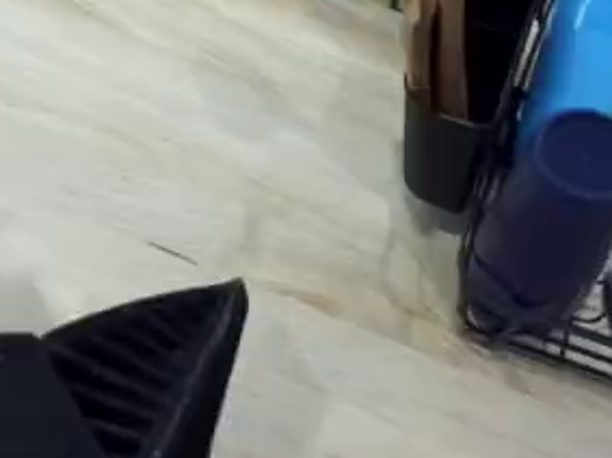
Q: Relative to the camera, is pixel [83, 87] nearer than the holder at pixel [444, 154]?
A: No.
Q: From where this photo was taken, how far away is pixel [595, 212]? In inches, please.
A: 13.5
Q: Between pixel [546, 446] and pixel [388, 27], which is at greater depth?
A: pixel [388, 27]
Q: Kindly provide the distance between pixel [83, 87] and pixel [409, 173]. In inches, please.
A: 9.0
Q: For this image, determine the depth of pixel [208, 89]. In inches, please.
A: 21.6
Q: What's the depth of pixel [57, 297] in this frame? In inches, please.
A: 18.8
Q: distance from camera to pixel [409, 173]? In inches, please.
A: 18.3
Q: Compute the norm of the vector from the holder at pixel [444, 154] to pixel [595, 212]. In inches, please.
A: 4.1
